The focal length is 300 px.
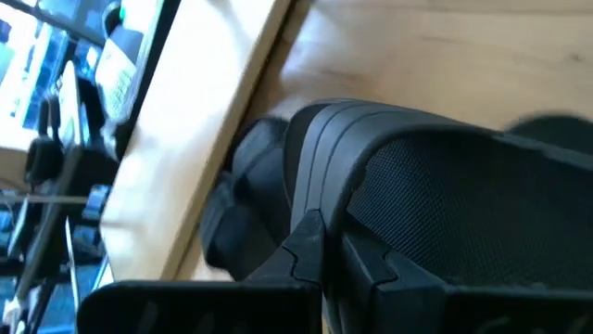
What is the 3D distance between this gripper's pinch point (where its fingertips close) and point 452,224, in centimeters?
7.3

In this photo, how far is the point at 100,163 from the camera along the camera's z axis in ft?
2.21

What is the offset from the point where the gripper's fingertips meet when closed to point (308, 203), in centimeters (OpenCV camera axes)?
(-0.7, -0.6, 0.9)

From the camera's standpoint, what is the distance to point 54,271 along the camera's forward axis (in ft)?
2.54

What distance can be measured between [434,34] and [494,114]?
3.92 inches

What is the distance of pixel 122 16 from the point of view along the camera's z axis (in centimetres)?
94.3

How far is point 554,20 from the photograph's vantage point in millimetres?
215

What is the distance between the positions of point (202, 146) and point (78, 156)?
22.62 inches

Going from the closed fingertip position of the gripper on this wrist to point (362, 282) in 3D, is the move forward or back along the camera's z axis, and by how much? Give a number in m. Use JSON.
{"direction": "back", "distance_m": 0.045}

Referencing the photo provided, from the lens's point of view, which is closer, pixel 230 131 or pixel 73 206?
pixel 230 131

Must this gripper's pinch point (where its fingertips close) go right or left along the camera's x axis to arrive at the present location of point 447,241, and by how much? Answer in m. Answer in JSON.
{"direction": "right", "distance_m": 0.061}

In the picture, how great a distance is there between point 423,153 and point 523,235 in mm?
63

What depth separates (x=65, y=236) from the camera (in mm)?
730

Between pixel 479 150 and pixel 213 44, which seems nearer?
pixel 479 150

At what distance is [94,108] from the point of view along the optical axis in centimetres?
81.1

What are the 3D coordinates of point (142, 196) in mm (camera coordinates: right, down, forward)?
(-161, 27, 306)

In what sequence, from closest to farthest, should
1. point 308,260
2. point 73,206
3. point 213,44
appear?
point 308,260
point 213,44
point 73,206

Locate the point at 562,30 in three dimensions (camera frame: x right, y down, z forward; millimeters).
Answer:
(187, -99, 211)

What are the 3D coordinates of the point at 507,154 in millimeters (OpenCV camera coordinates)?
(103, -8, 147)

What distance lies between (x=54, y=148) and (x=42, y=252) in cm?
26.3

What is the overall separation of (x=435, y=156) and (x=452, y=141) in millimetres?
12

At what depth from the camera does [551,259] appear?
5.76 inches

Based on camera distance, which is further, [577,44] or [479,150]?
[577,44]

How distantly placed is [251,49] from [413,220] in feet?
0.53

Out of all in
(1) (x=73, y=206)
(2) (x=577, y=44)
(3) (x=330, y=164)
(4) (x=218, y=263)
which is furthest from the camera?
(1) (x=73, y=206)

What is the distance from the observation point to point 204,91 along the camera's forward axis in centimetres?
25.7

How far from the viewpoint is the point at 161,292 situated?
0.113ft
